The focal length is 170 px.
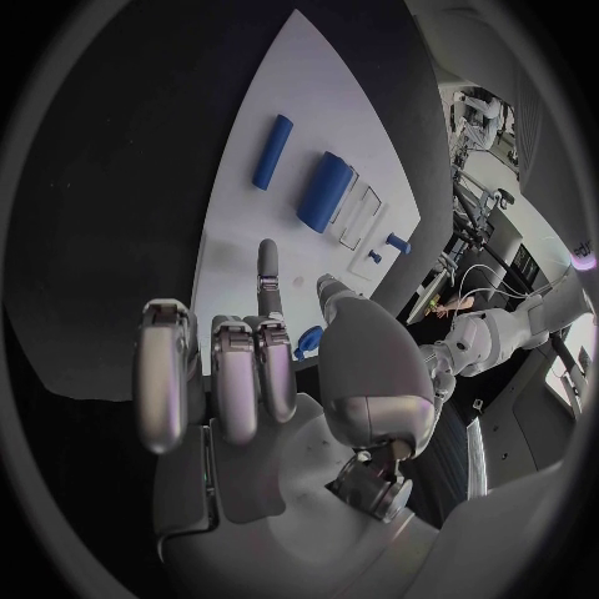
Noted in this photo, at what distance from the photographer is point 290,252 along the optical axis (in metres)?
0.196

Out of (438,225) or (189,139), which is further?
(438,225)

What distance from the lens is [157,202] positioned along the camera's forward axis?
0.100 m

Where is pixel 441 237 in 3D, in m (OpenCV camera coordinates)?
(0.534, -0.182, 0.467)

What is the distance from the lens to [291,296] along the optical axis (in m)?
0.244

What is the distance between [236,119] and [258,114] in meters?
0.018

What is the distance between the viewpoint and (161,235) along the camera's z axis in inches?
4.57

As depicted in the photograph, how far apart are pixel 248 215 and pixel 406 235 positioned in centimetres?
33.0

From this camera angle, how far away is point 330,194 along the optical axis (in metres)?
0.140

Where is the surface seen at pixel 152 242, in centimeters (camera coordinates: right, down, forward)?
(-12.9, -4.1, 11.5)

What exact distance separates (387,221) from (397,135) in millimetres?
112

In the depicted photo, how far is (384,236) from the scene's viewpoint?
26.4cm

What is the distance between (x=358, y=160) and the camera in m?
0.162

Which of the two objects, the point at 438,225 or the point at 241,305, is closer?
the point at 241,305

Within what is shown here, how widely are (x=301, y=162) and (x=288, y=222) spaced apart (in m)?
0.052

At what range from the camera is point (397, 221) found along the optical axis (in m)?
0.261

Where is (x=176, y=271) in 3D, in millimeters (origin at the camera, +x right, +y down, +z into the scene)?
(-121, -22, 143)

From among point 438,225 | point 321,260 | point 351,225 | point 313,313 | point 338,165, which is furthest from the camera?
point 438,225

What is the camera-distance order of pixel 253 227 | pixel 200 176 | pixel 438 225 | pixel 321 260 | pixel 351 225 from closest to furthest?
pixel 200 176, pixel 253 227, pixel 351 225, pixel 321 260, pixel 438 225

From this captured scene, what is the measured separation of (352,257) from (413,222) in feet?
0.611

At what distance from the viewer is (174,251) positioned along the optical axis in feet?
0.430

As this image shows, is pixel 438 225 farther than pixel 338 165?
Yes

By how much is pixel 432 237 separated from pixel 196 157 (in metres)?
0.607
